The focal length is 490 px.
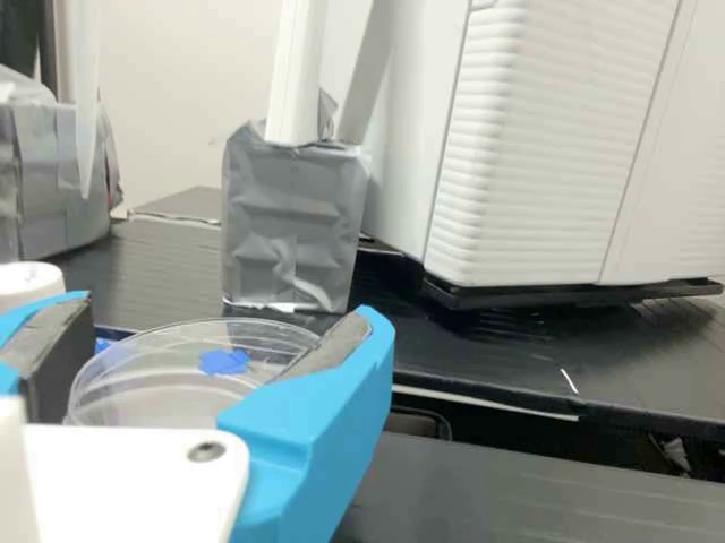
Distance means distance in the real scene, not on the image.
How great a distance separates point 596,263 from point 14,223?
0.423 meters

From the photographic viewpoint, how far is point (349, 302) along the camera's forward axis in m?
0.373

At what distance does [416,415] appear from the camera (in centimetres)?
28.4

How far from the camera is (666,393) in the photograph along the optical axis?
29.0 cm

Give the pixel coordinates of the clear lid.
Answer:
(164, 373)

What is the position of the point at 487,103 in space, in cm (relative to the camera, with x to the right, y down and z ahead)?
(6.9, -9.7, 28.6)

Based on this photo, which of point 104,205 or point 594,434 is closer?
point 594,434

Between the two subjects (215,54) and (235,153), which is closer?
(235,153)

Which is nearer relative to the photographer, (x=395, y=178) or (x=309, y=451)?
(x=309, y=451)

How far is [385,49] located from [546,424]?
0.288 meters

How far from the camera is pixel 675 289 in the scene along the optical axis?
16.51 inches

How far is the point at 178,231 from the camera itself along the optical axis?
533 mm

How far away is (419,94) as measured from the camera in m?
0.340

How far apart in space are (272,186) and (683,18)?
0.280 metres

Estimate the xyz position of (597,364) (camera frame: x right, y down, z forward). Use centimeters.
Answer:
(14.6, 6.0, 31.6)

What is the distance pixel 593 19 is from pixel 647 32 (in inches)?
1.81

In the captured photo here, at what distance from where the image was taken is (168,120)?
106.7 centimetres

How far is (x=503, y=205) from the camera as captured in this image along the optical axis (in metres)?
0.304
